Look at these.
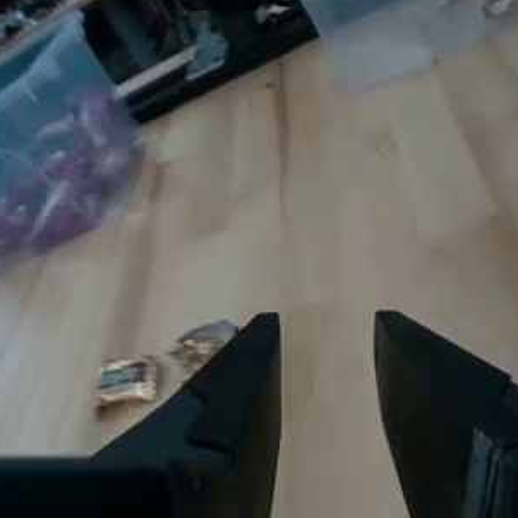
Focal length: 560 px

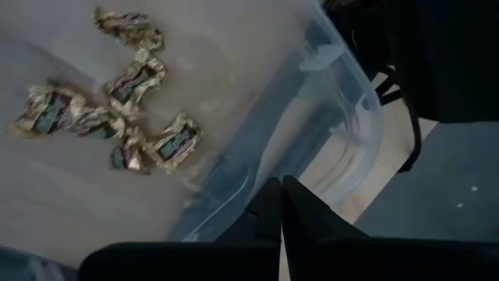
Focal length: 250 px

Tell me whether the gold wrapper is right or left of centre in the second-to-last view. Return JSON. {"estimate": "left"}
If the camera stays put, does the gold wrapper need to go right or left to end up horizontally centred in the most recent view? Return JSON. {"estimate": "right"}
